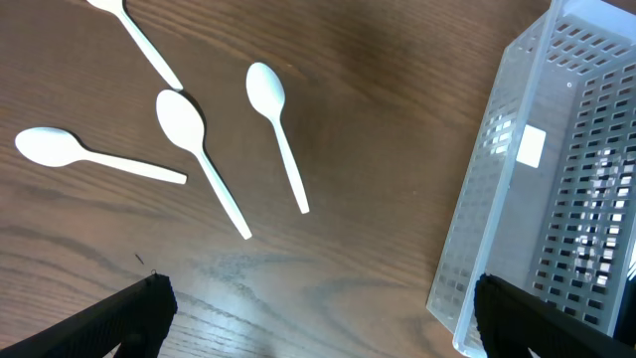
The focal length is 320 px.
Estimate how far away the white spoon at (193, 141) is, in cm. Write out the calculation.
True size ~ 14.6 cm
Opposite edges: (160, 91), (240, 211)
Apparent size = sqrt((240 - 160)**2 + (211 - 91)**2) = 144 px
Depth = focal length * true size / apparent size = 320 * 14.6 / 144 = 32.4 cm
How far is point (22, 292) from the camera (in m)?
0.303
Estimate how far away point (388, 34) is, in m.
0.366
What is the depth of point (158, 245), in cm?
32.0
